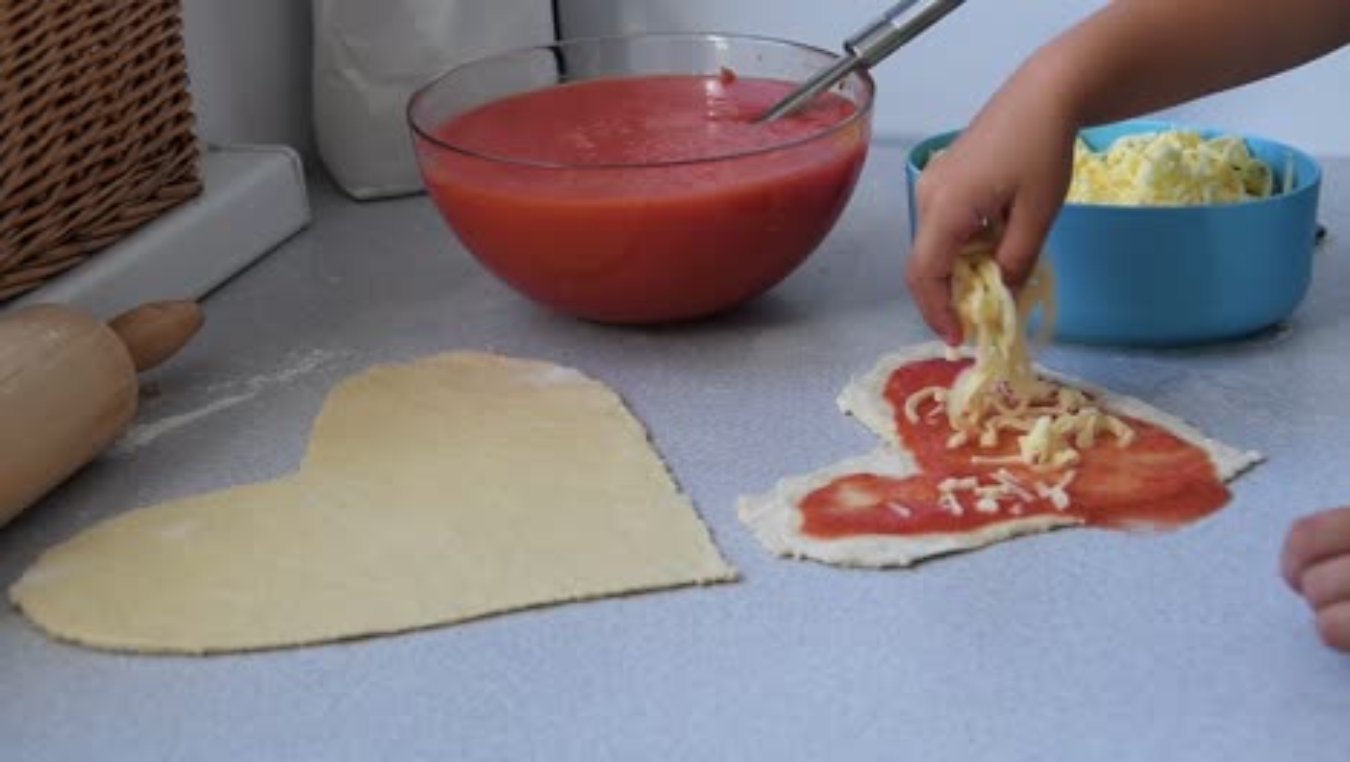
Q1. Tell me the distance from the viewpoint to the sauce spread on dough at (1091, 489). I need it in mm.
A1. 1079

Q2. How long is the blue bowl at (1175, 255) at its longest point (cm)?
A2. 17.9

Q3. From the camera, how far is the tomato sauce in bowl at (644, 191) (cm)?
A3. 119.8

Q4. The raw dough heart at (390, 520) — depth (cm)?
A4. 107.9

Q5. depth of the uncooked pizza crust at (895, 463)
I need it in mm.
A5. 1108

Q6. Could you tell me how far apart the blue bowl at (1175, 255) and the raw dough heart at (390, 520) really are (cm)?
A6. 36.8

